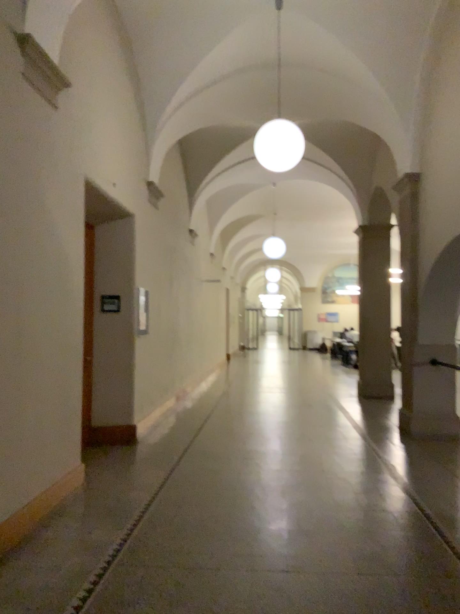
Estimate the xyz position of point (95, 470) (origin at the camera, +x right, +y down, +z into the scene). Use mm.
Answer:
(-1218, 1551, 4703)

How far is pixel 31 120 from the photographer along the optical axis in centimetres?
350

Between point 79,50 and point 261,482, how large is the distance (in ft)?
13.4

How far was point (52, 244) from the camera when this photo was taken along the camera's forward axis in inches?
152

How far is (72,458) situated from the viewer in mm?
4184

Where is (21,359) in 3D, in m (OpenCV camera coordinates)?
(-1.37, 0.39, 3.39)

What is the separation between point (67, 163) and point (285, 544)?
3.23 m

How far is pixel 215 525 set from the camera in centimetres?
349

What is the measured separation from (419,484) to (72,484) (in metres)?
2.87

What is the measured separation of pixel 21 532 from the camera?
10.4 feet

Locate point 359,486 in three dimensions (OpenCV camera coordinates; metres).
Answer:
(1.09, 1.55, 4.28)

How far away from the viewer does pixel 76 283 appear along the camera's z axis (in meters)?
4.43

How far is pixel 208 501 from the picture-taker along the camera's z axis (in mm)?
3924

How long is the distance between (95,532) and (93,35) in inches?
172

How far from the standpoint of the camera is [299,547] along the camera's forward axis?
10.4 ft

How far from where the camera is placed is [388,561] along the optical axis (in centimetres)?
299
